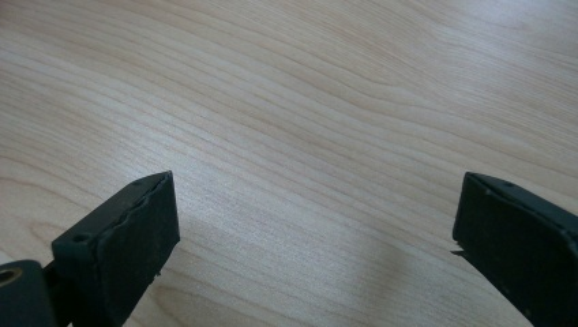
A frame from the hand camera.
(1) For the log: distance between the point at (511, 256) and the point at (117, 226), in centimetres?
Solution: They're about 9.1 centimetres apart.
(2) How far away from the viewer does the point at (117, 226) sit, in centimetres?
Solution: I'd estimate 6.0 centimetres.
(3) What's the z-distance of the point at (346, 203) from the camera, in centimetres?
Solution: It's about 12.2 centimetres away.
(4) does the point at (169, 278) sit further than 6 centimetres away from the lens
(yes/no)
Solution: yes
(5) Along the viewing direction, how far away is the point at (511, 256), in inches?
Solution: About 2.8 inches from the camera.
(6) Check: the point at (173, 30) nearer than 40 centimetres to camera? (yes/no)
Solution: yes
